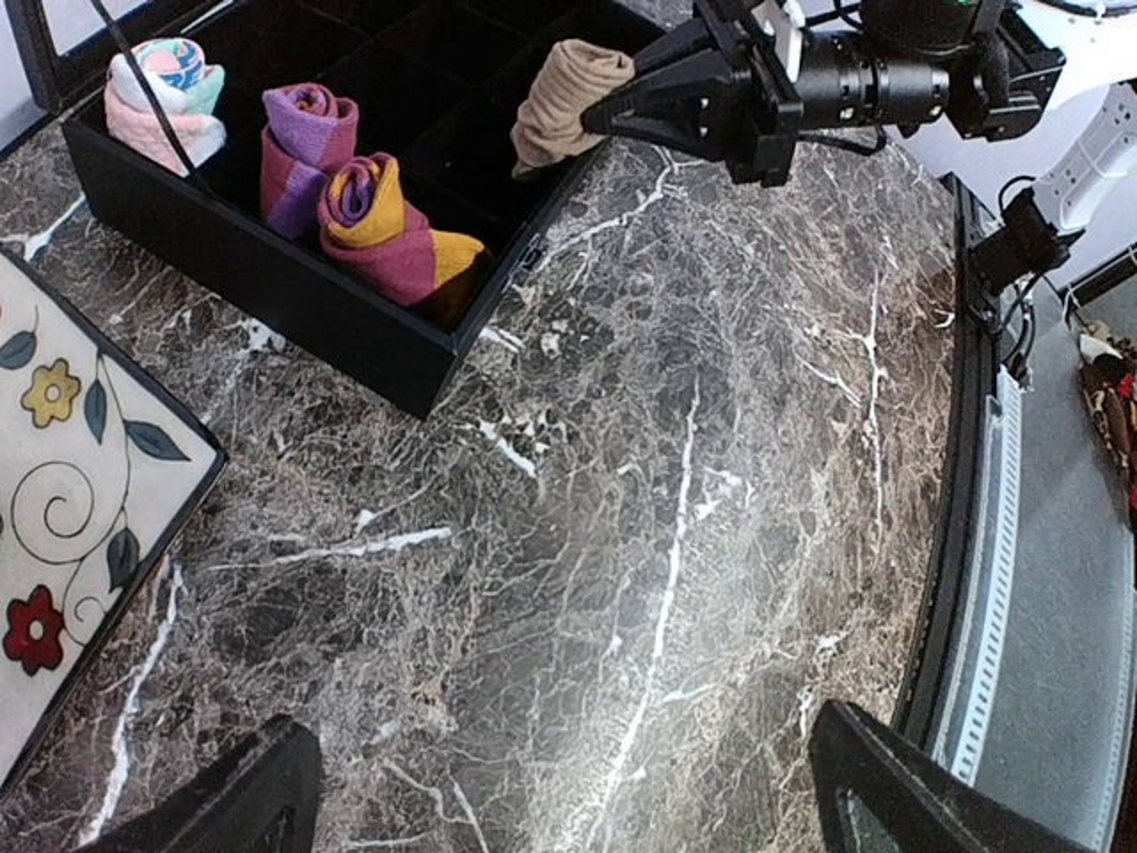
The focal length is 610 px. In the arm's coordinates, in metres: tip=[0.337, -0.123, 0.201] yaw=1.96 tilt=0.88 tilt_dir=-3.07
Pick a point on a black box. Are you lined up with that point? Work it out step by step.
Black box: at (423, 102)
Spot straight below the gripper: (420, 702)
Gap right in the image ≈ -0.035 m
Gap up in the image ≈ 0.330 m
Image right, in the arm's axes = (cos(yaw), sin(yaw)) = (cos(1.96), sin(1.96)) = (-0.379, 0.925)
Image up, in the arm's axes = (-sin(yaw), cos(yaw)) = (-0.925, -0.379)
Move = gap right × image right + gap up × image up = -0.035 × (-0.379, 0.925) + 0.330 × (-0.925, -0.379) = (-0.292, -0.157) m
New position = tip + move = (0.337, -0.123) + (-0.292, -0.157) = (0.045, -0.280) m
Length of the move = √((-0.292)² + (-0.157)²) = 0.332 m
Lined up (within 0.02 m)? 0.332 ≥ 0.02, so no
